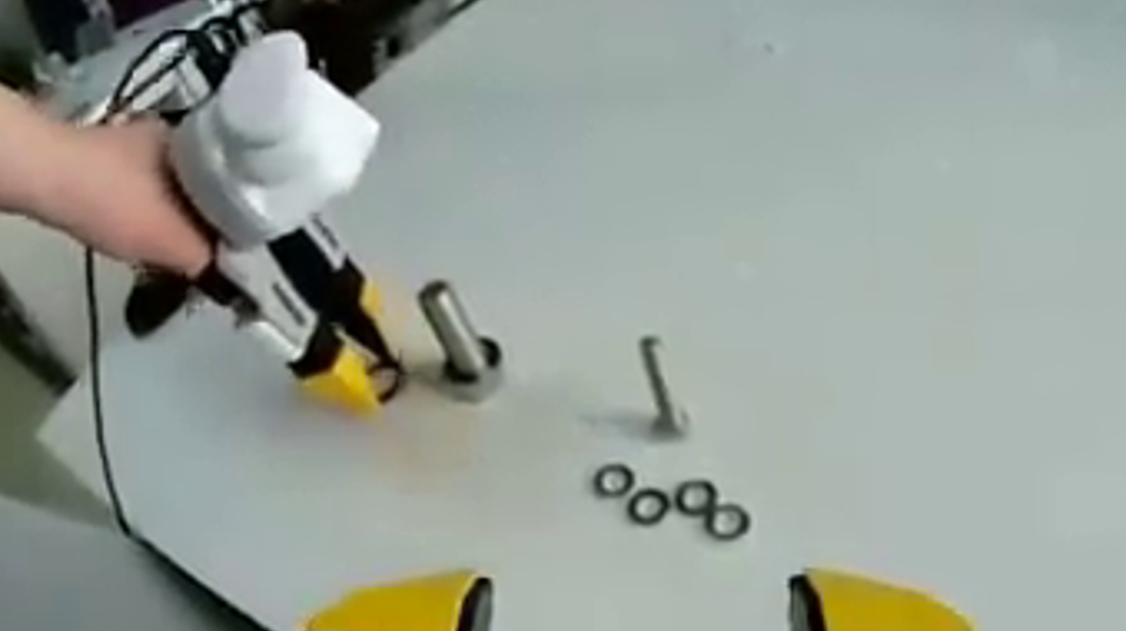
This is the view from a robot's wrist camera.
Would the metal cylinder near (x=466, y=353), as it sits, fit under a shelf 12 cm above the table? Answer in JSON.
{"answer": true}

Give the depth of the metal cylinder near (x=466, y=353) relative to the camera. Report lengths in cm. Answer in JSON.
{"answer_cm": 36.5}

